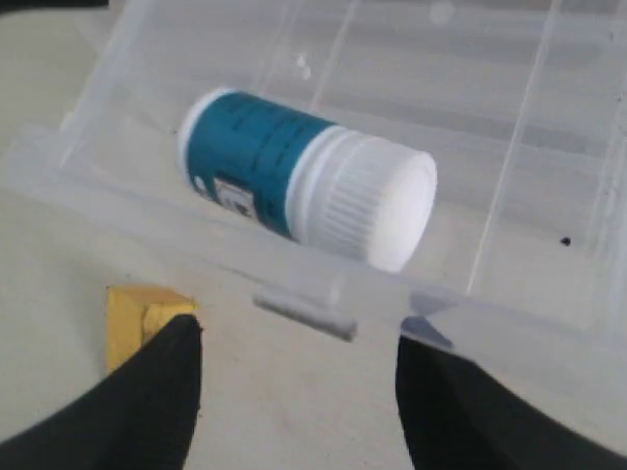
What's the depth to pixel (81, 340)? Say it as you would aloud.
Fourteen inches.
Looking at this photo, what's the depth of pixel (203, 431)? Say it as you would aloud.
Twelve inches.
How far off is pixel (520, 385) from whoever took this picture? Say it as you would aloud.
Ten inches.
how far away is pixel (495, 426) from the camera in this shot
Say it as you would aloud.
Three inches.
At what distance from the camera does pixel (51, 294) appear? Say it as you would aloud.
Fifteen inches.
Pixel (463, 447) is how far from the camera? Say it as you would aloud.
Three inches.
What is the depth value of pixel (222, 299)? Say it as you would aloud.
Thirteen inches.
